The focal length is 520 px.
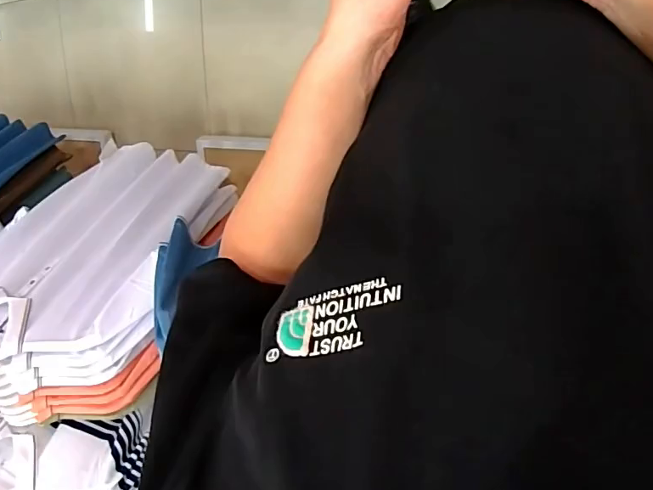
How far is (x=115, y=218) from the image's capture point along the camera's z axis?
1.06m

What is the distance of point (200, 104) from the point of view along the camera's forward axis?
5.404ft

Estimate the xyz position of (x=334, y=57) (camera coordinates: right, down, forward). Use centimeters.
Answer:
(0.4, -13.2, 35.4)

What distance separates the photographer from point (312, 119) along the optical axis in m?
0.38

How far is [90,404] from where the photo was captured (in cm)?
84.4

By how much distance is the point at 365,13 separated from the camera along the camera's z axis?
0.34 metres

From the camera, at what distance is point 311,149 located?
0.39 meters

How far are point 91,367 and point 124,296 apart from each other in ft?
0.46

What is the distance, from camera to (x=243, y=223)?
0.42 meters

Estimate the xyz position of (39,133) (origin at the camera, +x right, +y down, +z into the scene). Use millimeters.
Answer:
(-881, -328, 1393)

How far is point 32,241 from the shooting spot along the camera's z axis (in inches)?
38.79

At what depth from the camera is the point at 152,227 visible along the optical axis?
104.4 centimetres

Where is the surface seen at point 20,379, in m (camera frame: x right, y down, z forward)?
(-0.550, 0.238, 0.792)
